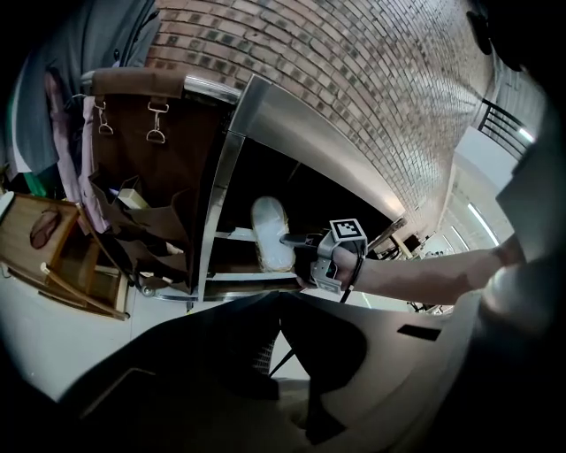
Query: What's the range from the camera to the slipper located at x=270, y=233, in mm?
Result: 349
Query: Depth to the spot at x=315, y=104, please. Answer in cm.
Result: 51.4
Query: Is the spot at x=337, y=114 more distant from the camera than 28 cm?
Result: yes
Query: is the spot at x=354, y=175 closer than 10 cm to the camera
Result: no
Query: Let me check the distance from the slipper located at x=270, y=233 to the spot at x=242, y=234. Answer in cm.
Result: 7.2
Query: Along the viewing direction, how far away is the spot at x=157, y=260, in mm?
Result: 335
